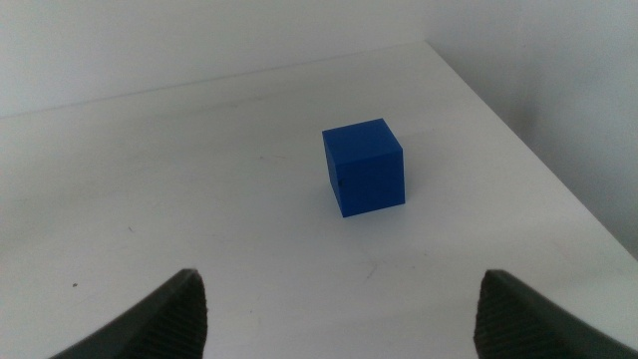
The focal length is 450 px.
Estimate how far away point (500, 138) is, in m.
0.40
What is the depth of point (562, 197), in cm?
32.9
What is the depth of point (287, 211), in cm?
36.6
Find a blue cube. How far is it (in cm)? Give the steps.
Pixel: (364, 151)
Opposite edges: (357, 123), (375, 209)
Size in pixels = sqrt((375 - 357)**2 + (209 - 123)**2) = 88 px
Actual size ~ 6.9 cm
Depth = focal length * actual size / size in pixels = 450 * 6.9 / 88 = 35.3 cm
